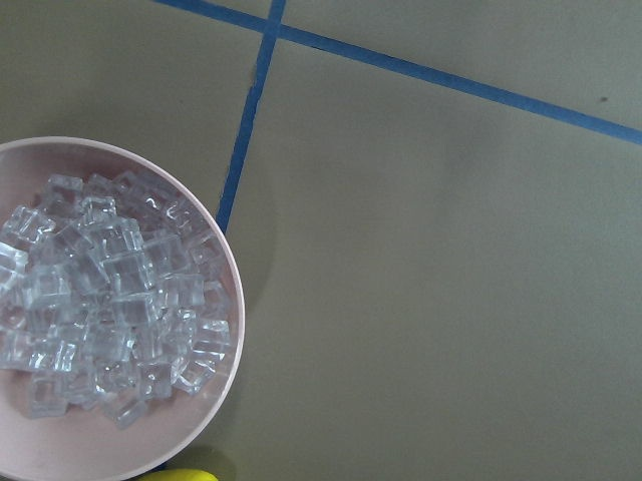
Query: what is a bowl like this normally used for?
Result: it's normally used to hold food or small loose items.
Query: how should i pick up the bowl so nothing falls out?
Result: grip the rim, keep it level
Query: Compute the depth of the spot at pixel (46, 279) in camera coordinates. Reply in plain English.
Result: Looks like 29.4 centimeters.
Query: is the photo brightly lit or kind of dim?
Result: it's kind of dim, with soft shadows across the surface.
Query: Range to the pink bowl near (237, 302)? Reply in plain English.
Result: It's about 27.4 centimeters away.
